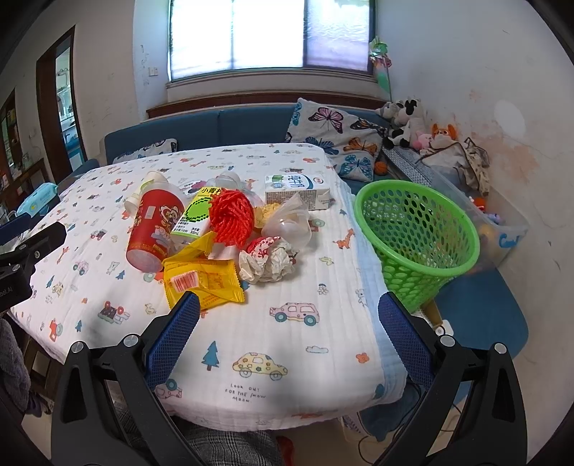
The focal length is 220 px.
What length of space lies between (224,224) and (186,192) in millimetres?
190

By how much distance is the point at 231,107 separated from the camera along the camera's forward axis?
1.315 m

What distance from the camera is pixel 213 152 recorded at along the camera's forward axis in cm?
63.2

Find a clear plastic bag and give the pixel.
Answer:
(291, 222)

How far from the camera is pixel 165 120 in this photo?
1244mm

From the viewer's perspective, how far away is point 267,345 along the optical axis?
0.198 meters

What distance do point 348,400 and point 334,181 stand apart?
16.31 inches

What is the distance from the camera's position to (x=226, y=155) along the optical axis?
605mm

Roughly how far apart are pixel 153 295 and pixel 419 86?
167.8cm

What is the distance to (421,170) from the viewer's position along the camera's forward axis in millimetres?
947

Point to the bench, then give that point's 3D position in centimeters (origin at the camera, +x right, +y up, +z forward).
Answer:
(287,333), at (-0.2, -10.5, 20.8)

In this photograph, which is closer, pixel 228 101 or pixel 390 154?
pixel 390 154

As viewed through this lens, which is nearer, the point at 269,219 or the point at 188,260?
the point at 188,260

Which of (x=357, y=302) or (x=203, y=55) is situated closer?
(x=357, y=302)

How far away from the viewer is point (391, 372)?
167 mm

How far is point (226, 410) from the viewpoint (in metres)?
0.143

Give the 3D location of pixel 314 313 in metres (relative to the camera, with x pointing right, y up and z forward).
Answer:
(0.028, -0.090, 0.227)

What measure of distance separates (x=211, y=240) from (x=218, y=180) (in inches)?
5.49

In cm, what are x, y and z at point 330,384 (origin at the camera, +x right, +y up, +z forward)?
(3.8, -14.1, 16.5)
